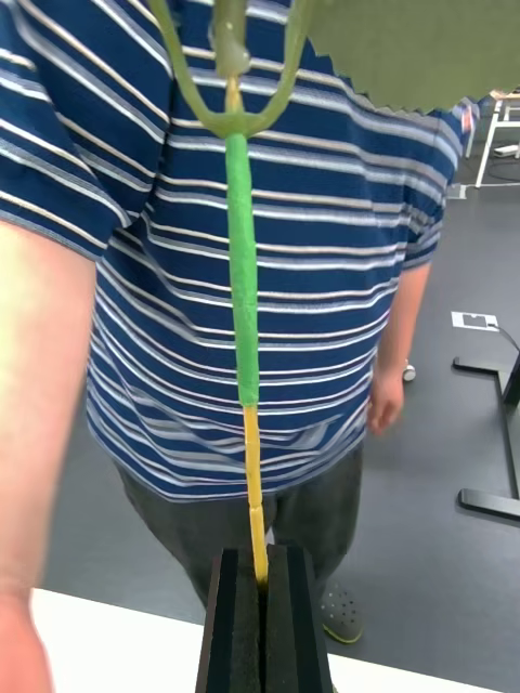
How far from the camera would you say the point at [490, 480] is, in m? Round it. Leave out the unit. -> 1.4
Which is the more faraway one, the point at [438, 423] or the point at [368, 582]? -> point at [438, 423]
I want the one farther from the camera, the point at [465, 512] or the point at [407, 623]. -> point at [465, 512]
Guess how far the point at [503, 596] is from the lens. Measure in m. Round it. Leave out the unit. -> 1.1
